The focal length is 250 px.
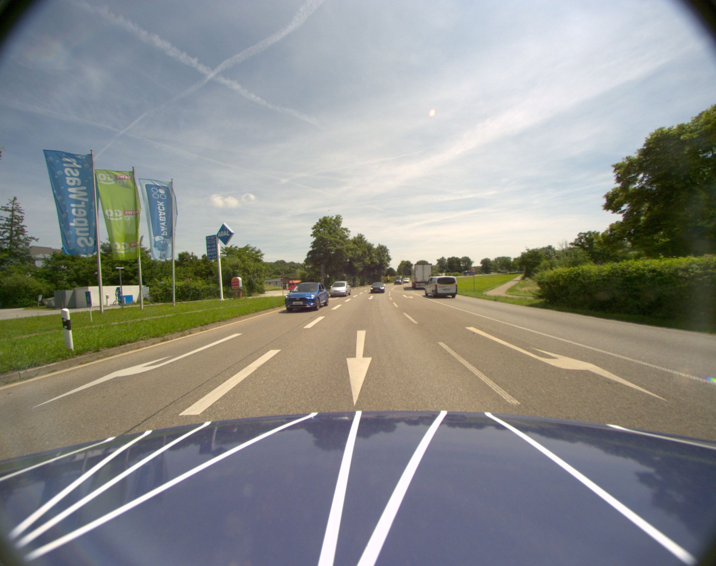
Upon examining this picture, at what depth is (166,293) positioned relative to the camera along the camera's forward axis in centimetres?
2783

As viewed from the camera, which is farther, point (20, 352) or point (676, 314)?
point (676, 314)

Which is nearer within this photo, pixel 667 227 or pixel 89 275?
pixel 667 227

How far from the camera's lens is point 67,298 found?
28.6 meters

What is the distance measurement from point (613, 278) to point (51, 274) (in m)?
65.3

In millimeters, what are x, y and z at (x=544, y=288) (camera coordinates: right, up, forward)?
(9871, -171, 13432)

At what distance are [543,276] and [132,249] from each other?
25.5m

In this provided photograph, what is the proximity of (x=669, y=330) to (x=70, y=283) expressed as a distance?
2470 inches

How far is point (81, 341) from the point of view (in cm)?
730

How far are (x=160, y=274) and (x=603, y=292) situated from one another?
149ft

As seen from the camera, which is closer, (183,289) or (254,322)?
(254,322)

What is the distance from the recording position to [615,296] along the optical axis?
9567 mm

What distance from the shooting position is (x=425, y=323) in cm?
960

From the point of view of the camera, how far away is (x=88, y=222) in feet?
49.0

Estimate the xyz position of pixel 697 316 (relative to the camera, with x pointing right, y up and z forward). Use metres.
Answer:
(9.89, -0.88, 7.35)

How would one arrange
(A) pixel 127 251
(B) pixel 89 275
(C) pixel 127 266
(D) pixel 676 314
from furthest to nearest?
(B) pixel 89 275
(C) pixel 127 266
(A) pixel 127 251
(D) pixel 676 314

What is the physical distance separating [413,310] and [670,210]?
47.0 feet

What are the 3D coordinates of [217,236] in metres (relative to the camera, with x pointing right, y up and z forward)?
(-13.37, 4.60, 23.68)

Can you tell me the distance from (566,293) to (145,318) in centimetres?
2189

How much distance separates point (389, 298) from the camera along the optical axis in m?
23.2

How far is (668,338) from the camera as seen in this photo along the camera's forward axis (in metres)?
6.51

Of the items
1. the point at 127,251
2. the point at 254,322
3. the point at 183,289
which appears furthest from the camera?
the point at 183,289

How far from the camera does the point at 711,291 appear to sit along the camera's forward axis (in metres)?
6.91
